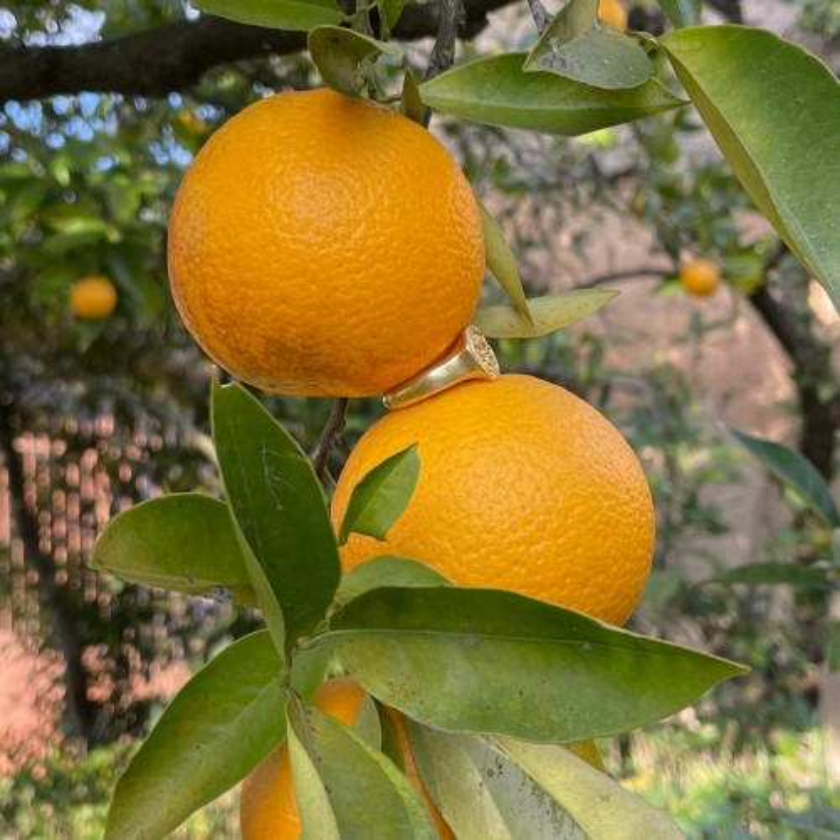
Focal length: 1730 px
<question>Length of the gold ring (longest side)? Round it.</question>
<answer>3 centimeters.</answer>
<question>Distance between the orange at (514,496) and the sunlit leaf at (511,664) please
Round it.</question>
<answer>5 centimeters.</answer>
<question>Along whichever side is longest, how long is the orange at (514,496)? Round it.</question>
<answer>7 centimeters.</answer>
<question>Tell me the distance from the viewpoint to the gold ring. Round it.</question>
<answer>42 centimeters.</answer>
